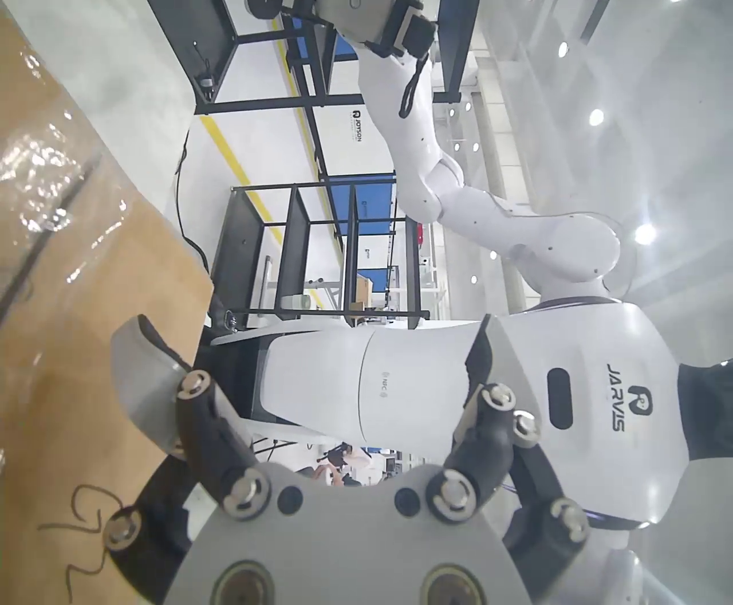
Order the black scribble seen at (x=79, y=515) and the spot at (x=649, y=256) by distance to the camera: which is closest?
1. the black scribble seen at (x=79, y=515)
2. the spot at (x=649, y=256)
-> 1. the black scribble seen at (x=79, y=515)
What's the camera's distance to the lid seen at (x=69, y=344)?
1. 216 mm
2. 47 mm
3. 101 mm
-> 3. 101 mm
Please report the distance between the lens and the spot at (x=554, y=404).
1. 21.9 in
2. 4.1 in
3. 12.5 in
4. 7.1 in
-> 3. 12.5 in
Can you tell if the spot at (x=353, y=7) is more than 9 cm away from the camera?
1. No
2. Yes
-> 2. Yes
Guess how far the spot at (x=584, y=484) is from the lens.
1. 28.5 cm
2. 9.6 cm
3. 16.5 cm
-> 1. 28.5 cm
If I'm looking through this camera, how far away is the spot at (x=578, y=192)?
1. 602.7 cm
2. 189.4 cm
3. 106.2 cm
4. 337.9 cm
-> 4. 337.9 cm
